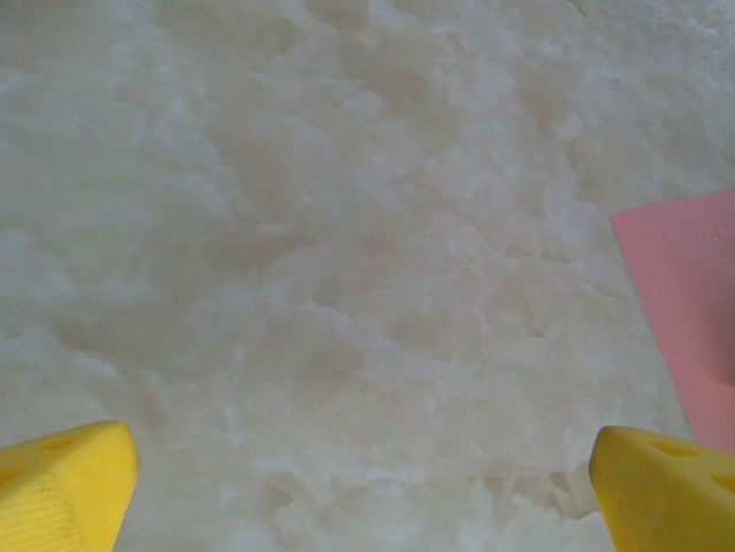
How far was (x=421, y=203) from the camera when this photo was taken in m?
0.229

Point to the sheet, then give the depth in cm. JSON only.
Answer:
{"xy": [685, 322], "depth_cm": 27.3}

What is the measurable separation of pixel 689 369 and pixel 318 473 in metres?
0.224

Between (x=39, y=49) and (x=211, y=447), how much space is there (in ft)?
0.577

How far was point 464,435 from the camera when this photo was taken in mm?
204

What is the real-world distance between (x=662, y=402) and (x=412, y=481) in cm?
15.6

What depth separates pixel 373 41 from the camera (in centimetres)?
24.7

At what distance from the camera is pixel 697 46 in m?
0.358

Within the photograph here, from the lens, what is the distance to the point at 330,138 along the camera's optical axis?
221 mm

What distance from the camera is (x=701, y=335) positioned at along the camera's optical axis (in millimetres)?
275

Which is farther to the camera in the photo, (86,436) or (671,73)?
(671,73)

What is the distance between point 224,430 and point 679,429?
0.240 m

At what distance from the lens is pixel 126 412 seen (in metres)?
0.161

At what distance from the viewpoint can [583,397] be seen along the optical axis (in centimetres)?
23.2

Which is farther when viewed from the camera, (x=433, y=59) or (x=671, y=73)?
(x=671, y=73)

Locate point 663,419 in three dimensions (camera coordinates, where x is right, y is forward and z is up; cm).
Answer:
(16.1, 24.7, -7.8)

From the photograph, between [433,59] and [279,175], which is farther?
[433,59]

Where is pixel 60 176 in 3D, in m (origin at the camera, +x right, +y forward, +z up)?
(-0.120, 0.175, 0.039)
